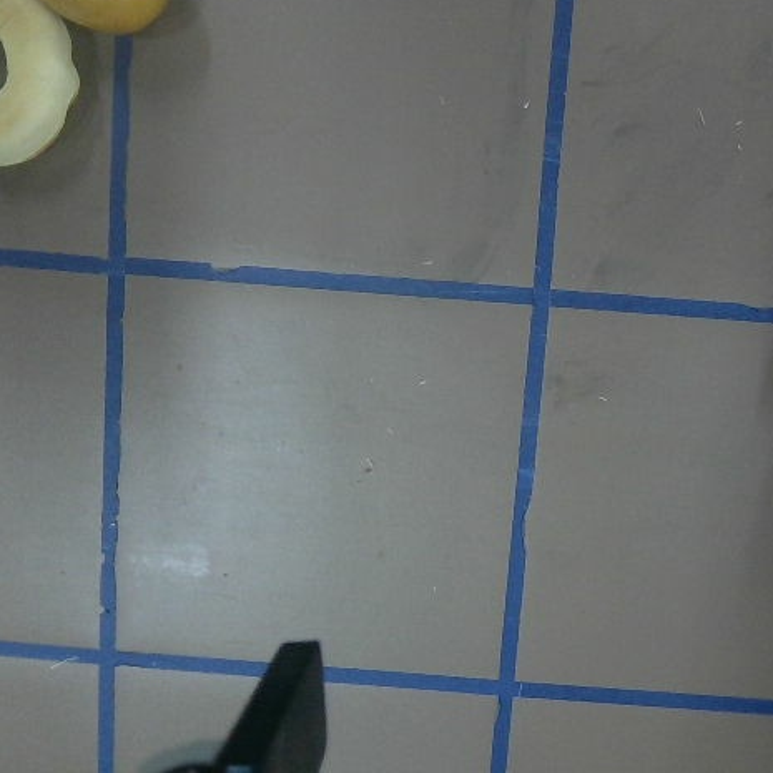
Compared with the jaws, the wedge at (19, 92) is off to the left.
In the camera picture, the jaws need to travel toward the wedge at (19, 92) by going up.
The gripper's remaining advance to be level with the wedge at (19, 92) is 25.8 cm.
